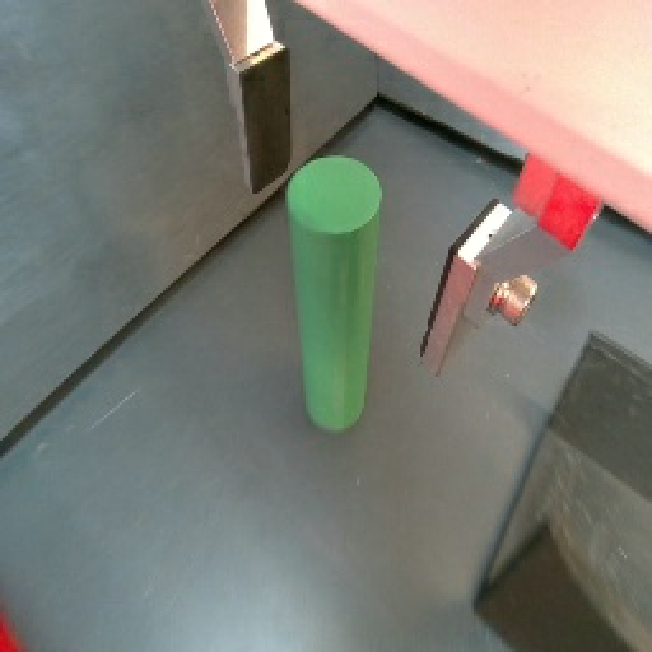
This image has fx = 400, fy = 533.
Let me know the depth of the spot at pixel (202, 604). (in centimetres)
16.8
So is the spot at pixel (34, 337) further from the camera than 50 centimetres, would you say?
no
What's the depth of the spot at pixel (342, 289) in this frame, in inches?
5.6
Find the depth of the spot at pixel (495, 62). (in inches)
2.5
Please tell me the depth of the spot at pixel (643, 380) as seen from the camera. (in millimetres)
174
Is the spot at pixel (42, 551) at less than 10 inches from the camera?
yes
